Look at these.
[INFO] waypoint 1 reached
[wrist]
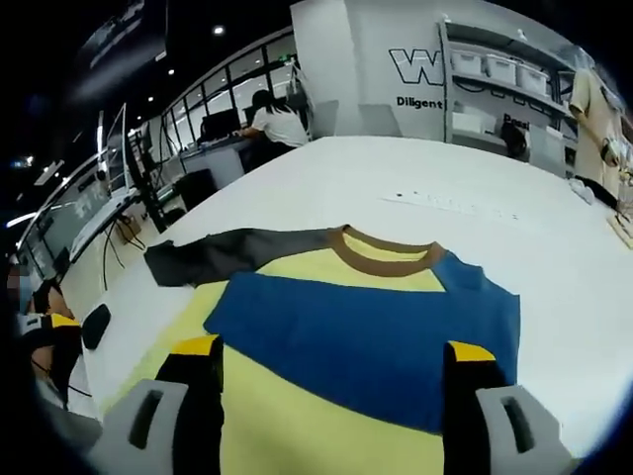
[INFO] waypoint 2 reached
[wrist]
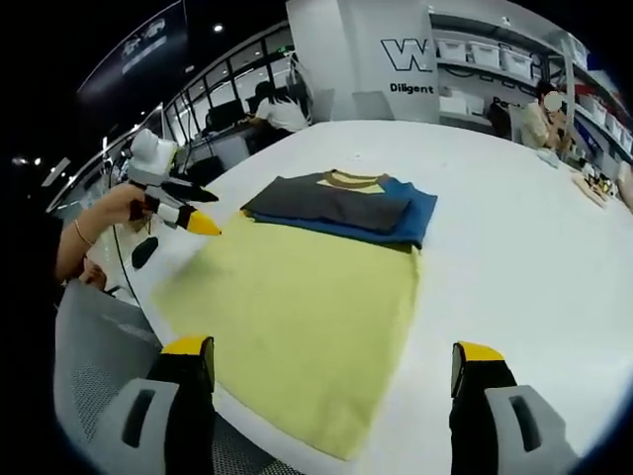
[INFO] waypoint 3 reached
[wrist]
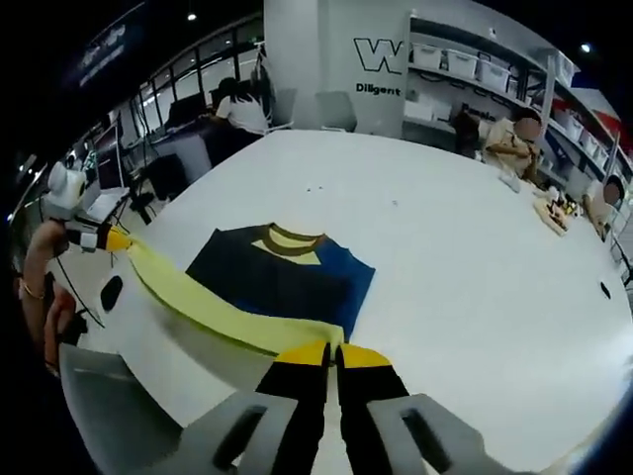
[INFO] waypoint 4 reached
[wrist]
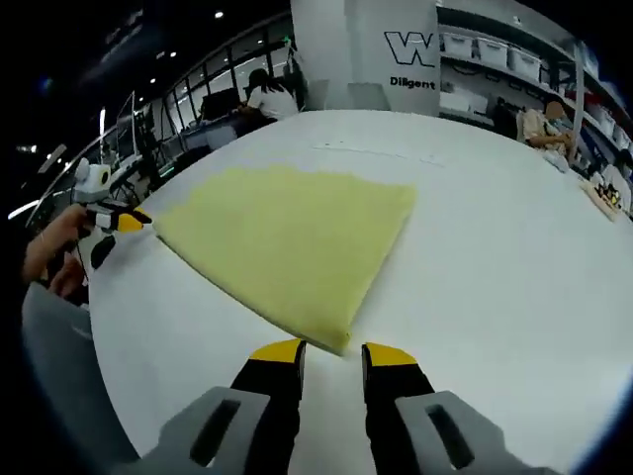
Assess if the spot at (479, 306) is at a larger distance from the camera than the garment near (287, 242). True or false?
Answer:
false
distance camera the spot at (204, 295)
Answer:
0.175 m
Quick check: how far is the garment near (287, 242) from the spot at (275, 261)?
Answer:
0.025 m
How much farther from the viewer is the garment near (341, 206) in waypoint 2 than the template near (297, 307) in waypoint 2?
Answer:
0.118 m
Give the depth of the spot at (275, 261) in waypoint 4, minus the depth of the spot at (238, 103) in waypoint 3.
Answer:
-1.194 m
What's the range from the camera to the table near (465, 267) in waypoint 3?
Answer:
0.353 m
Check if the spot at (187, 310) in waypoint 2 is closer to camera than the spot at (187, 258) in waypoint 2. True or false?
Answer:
true
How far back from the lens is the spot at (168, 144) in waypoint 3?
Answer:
1.658 m
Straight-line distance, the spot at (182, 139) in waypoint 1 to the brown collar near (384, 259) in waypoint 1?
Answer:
6.269 m
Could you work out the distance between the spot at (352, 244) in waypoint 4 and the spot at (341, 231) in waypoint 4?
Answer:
0.023 m
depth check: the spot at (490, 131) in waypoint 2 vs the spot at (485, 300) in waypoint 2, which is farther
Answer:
the spot at (490, 131) in waypoint 2
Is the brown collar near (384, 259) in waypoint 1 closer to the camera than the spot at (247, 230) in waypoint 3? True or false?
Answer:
true
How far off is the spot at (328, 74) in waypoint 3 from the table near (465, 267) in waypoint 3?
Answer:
2.614 m
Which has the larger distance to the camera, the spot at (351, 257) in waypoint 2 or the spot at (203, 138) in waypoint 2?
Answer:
the spot at (203, 138) in waypoint 2
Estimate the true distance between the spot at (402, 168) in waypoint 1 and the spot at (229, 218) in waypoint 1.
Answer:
0.409 m
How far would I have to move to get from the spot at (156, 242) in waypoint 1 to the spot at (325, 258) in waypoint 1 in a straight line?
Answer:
0.416 m
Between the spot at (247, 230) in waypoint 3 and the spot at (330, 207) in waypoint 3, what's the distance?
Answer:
0.199 m
